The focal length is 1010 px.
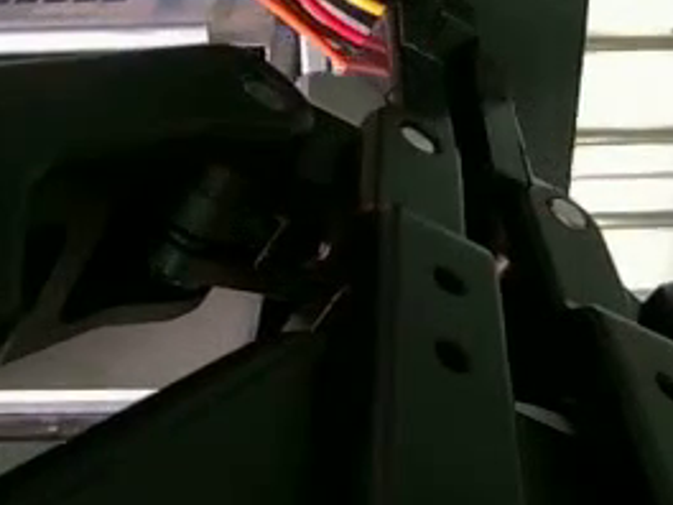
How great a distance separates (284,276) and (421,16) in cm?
5.6

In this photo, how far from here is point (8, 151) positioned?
8.8cm

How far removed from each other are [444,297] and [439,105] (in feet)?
0.148

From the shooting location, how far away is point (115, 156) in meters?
0.097

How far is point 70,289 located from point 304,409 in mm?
33

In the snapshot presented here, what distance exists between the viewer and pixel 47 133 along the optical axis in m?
0.092

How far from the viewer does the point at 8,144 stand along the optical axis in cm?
8.8

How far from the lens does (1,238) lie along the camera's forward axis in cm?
7.9

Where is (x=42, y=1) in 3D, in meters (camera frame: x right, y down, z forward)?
(-0.063, -0.054, 0.212)

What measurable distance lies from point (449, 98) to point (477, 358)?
0.064 meters

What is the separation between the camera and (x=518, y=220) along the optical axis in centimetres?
12.3

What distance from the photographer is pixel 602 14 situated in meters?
0.350

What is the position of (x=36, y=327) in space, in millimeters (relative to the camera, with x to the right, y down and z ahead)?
(-29, 7, 101)

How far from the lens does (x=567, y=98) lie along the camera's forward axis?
0.174 meters

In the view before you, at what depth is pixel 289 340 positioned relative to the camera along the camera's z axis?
9.2 centimetres

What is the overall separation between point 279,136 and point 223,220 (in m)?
0.011

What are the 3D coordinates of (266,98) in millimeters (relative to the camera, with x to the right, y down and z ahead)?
(-8, -18, 115)

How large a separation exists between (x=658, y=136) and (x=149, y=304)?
30.6 centimetres
